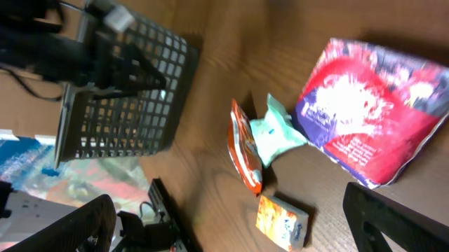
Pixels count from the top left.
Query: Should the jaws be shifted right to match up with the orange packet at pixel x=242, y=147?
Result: Yes
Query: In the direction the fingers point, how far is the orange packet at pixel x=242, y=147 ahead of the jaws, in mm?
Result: 270
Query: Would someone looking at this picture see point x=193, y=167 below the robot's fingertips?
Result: No
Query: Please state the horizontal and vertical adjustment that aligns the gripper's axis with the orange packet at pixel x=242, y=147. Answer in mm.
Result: right: 32, down: 127
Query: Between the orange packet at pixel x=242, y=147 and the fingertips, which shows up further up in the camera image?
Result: The orange packet at pixel x=242, y=147
